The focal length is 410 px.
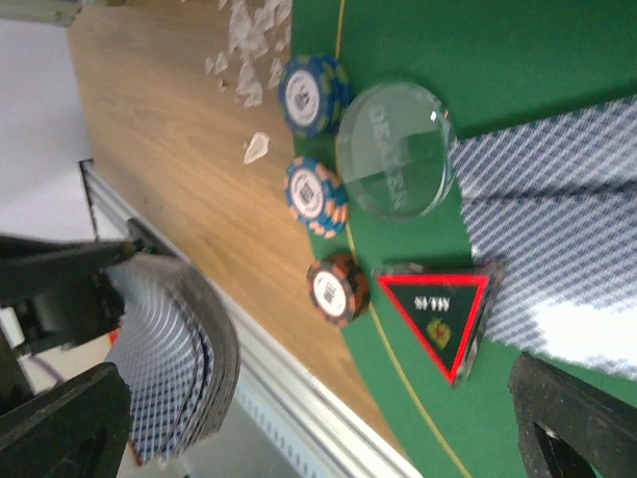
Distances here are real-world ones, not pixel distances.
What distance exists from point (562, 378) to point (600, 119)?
82 mm

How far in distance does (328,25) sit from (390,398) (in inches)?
8.07

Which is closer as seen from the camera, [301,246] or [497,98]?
[497,98]

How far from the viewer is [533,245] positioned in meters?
0.145

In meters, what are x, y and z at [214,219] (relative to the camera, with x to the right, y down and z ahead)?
(-0.089, -0.017, 0.352)

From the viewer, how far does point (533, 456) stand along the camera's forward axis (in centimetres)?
8.4

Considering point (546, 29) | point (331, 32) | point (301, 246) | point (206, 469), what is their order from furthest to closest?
1. point (206, 469)
2. point (301, 246)
3. point (331, 32)
4. point (546, 29)

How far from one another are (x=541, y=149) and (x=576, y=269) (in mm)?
42

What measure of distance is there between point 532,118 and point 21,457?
0.160 m

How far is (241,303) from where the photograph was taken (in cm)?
35.9

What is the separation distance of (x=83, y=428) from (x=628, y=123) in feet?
0.505

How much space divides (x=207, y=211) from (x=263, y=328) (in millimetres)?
113

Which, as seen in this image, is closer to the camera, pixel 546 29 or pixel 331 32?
pixel 546 29

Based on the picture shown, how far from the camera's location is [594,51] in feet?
0.395

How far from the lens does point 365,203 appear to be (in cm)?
19.9

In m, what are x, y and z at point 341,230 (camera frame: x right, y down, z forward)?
(0.013, -0.005, 0.229)

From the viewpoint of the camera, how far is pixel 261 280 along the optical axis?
32.1 centimetres

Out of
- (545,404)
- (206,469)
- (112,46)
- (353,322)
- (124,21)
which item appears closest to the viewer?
(545,404)

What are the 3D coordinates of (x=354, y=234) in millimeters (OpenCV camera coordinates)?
(20, -2, 223)

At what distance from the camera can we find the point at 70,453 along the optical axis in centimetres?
7.3

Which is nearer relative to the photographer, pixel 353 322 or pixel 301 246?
pixel 353 322

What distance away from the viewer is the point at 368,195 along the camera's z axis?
0.643 feet

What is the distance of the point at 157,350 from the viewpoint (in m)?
0.130
